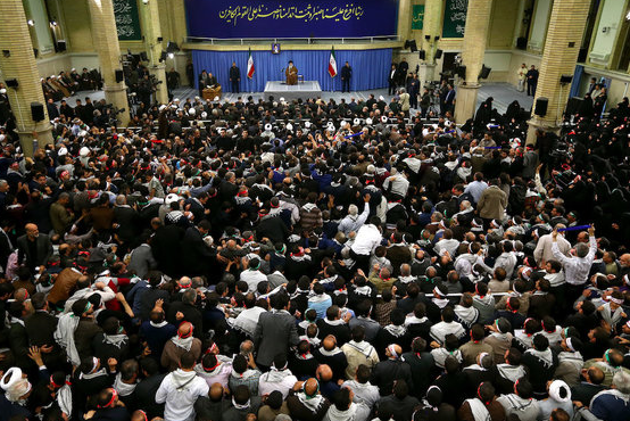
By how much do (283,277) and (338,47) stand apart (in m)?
16.5

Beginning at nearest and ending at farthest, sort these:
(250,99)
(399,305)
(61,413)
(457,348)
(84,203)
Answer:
(61,413)
(457,348)
(399,305)
(84,203)
(250,99)

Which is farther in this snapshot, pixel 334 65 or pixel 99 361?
pixel 334 65

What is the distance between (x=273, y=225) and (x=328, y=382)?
8.77ft

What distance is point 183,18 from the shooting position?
826 inches

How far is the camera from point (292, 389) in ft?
11.3

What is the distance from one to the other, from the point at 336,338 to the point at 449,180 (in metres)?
5.23

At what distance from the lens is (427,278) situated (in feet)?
16.6

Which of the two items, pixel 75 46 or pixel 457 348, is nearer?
pixel 457 348

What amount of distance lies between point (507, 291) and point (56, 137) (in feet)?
34.3

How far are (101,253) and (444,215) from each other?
15.7 feet

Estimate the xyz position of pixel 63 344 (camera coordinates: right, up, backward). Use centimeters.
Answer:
(-225, -119, -395)

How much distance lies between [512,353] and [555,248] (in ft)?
7.53

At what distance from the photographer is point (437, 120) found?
14.4 meters

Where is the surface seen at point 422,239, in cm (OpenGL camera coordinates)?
(142, -38, -603)

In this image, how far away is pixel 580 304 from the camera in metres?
4.53

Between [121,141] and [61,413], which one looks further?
[121,141]

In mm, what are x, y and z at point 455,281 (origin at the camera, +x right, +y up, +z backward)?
(1495, -759, -4875)

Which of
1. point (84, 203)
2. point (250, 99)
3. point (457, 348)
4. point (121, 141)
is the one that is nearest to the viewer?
point (457, 348)

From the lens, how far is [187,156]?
9.14 metres

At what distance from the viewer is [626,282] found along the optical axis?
15.7ft

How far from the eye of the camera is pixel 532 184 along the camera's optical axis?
27.8 feet

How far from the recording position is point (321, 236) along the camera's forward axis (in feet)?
20.8
